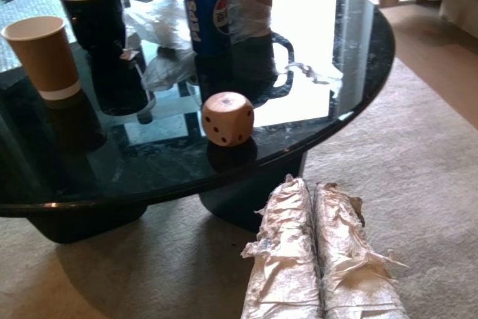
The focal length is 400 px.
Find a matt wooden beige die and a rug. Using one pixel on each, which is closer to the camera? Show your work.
Matt wooden beige die: at (228, 111), depth: about 47.0 cm
Rug: at (103, 314), depth: about 85.6 cm
Depths: 47.0 < 85.6
Closer: matt wooden beige die
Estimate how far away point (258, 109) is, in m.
0.57
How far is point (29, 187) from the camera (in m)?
0.46
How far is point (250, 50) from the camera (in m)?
0.70
